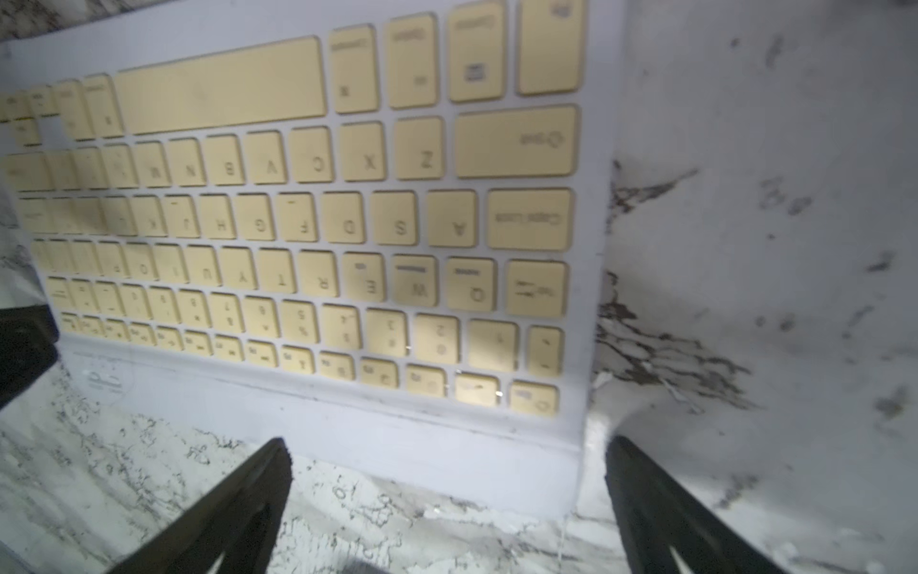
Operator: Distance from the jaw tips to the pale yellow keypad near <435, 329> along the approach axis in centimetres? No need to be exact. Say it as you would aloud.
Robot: two centimetres
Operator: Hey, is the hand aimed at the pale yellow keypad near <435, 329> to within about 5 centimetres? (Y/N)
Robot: Y
